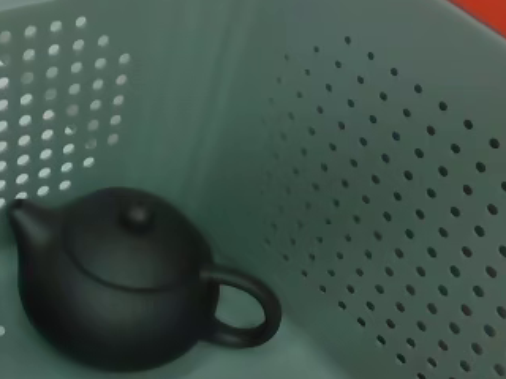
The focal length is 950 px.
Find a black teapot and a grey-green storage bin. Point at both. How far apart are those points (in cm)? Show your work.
Black teapot: at (120, 278), depth ~ 36.6 cm
Grey-green storage bin: at (220, 57), depth ~ 37.8 cm
Difference in the image plane ~ 9.5 cm
Depth difference = 37.8 - 36.6 = 1.2 cm
Distance = sqrt(difference in the image plane**2 + depth difference**2) = sqrt(9.5**2 + 1.2**2) = 9.6 cm
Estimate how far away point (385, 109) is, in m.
0.330
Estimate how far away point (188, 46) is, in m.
0.379
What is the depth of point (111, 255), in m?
0.369
